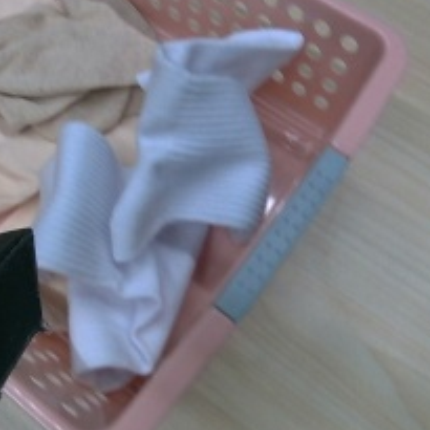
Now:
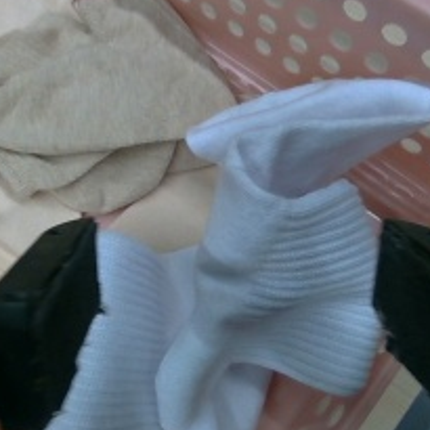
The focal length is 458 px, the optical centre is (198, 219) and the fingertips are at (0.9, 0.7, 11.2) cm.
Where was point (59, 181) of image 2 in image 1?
[43, 115]
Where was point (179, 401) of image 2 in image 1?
[126, 230]
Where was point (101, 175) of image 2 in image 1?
[74, 114]
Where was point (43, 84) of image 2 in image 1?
[32, 47]
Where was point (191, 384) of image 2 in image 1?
[135, 216]
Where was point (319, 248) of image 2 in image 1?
[217, 112]
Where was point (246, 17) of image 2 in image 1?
[180, 3]
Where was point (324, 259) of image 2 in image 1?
[221, 120]
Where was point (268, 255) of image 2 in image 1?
[181, 111]
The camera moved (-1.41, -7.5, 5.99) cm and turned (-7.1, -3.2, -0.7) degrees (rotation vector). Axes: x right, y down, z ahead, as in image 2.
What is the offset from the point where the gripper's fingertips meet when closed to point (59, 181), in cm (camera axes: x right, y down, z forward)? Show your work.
In image 1: (43, 115)
Lens distortion: small
Without the rotation = (43, 115) rotated by (7.1, 3.2, 0.7) degrees = (68, 54)
Shift in y = 54 - 181 = -127 px
Pixels from centre = 54 - 219 = -165 px
Depth = (focal length · move down - pixels from centre · move ahead) / shift = (458 · (-7.5) - (-165) · 5.99) / (-127) = (-3435 - (-988.35)) / (-127) = -2446.65 / (-127) = 19.3 cm
Right of the camera = (x - centre x) · depth / focal length = (59 - 198) · 19.3 / 458 = -5.9 cm
Down from the camera = (y - centre y) · depth / focal length = (181 - 219) · 19.3 / 458 = -1.6 cm
Offset = (right, down, depth) - fingertips = (-5.9, -1.6, 19.3) - (0.9, 0.7, 11.2) = (-6.8, -2.3, 8.1) cm
Between the fingers? no
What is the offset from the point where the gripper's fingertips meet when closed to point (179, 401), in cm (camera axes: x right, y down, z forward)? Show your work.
In image 1: (126, 230)
Lens distortion: small
Without the rotation = (126, 230) rotated by (7.1, 3.2, 0.7) degrees = (152, 172)
Shift in y = 172 - 401 = -229 px
Pixels from centre = 172 - 219 = -47 px
Depth = (focal length · move down - pixels from centre · move ahead) / shift = (458 · (-7.5) - (-47) · 5.99) / (-229) = (-3435 - (-281.53)) / (-229) = -3153.47 / (-229) = 13.8 cm
Right of the camera = (x - centre x) · depth / focal length = (179 - 198) · 13.8 / 458 = -0.6 cm
Down from the camera = (y - centre y) · depth / focal length = (401 - 219) · 13.8 / 458 = 5.5 cm
Offset = (right, down, depth) - fingertips = (-0.6, 5.5, 13.8) - (0.9, 0.7, 11.2) = (-1.5, 4.8, 2.6) cm
Between the fingers? no
